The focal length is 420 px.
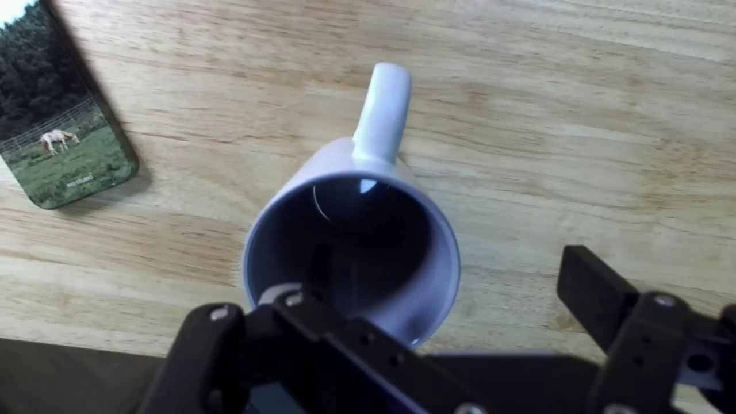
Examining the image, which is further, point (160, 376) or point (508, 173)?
point (508, 173)

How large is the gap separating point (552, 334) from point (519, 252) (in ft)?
0.257

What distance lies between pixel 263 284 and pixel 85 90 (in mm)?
182

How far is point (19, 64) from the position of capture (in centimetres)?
24.7

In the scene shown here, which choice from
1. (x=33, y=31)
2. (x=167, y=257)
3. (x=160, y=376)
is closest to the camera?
(x=160, y=376)

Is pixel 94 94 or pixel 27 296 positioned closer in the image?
pixel 94 94

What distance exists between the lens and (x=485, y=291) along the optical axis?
0.312 metres

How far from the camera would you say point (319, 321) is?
10.4 cm

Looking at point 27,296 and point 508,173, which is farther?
point 27,296

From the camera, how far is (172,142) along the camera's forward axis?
0.272 meters

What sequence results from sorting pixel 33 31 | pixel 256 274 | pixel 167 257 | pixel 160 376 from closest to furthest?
pixel 160 376, pixel 256 274, pixel 33 31, pixel 167 257

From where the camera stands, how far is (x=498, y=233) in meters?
0.297

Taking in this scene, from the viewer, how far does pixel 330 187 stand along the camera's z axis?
273 millimetres

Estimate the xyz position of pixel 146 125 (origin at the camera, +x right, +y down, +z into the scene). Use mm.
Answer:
(-142, -53, 268)

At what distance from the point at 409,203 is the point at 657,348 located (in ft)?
0.578

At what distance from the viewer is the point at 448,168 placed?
0.281 m

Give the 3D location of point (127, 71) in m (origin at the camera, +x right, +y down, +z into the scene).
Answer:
(-0.148, -0.084, 0.258)

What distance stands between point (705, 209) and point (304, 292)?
30.7 centimetres

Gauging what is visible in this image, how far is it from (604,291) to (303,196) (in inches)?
7.05

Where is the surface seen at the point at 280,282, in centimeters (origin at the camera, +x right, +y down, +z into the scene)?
(-4.0, 3.2, 18.7)

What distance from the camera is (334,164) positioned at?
6.43 inches

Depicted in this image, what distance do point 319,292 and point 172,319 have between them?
241 millimetres

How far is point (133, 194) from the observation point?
0.283 metres
